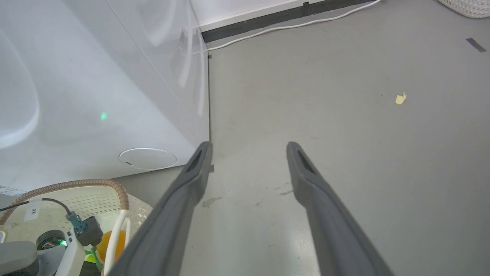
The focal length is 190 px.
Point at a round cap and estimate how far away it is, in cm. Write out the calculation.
Pixel: (147, 158)
Endpoints: (119, 159), (176, 159)
Apparent size = 176 − 119 = 57 px
Actual size ≈ 11.8 cm
Distance = focal length × actual size / apparent size = 190 × 11.8 / 57 = 39.3 cm
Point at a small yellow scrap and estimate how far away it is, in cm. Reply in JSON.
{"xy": [400, 98], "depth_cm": 46.5}
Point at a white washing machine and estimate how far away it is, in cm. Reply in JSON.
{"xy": [95, 95], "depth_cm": 24.4}
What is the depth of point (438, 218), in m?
0.33
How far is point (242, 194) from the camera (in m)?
0.43
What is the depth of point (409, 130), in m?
0.42
